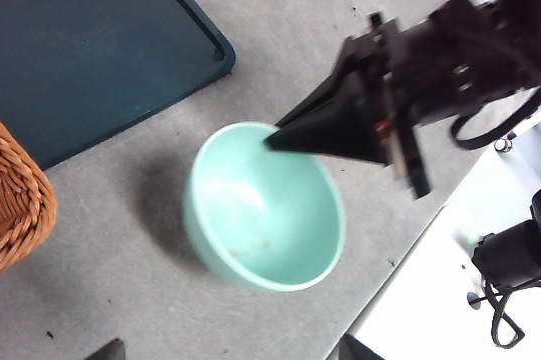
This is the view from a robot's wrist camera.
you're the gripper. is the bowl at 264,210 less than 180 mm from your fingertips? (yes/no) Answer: No
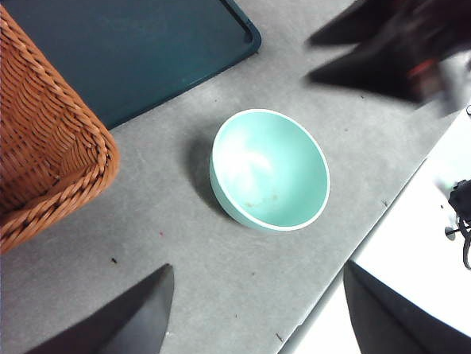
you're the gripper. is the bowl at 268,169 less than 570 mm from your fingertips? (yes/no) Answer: Yes
